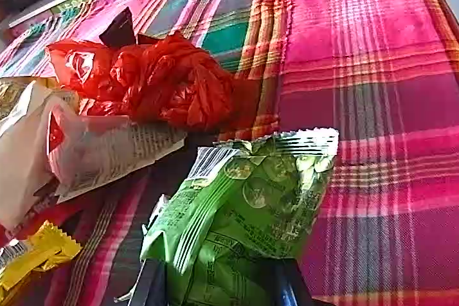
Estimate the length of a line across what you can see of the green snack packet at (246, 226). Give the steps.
Physical size ~ 4.6 cm
Endpoints: (169, 199), (303, 246)
Apparent size = sqrt((303 - 169)**2 + (246 - 199)**2) = 142 px
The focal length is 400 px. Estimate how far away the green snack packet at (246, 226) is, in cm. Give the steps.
Depth = focal length * physical size / apparent size = 400 * 4.6 / 142 = 13.0 cm
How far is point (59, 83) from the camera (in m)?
0.23
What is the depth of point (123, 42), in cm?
23.2
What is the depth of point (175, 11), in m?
0.35
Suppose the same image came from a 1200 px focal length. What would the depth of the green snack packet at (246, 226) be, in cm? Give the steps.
Depth = focal length * physical size / apparent size = 1200 * 4.6 / 142 = 38.9 cm
